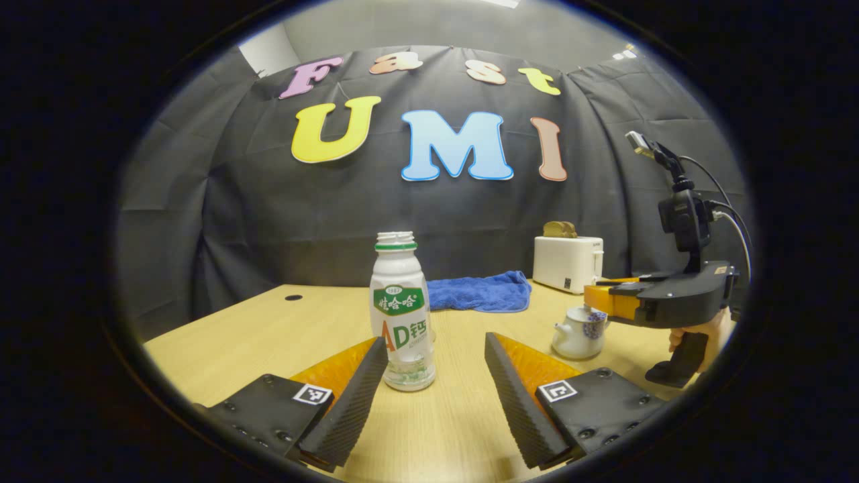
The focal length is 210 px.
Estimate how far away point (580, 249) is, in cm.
49.4
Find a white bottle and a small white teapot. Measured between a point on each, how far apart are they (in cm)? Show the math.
White bottle: pixel (401, 315), depth ~ 18.9 cm
Small white teapot: pixel (577, 332), depth ~ 22.4 cm
Gap in the image plane ~ 23.9 cm
Depth gap = 22.4 - 18.9 = 3.5 cm
Straight-line distance = sqrt(gap in the image plane**2 + depth gap**2) = sqrt(23.9**2 + 3.5**2) = 24.2 cm
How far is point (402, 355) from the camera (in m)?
0.194
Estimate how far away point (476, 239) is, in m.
0.698
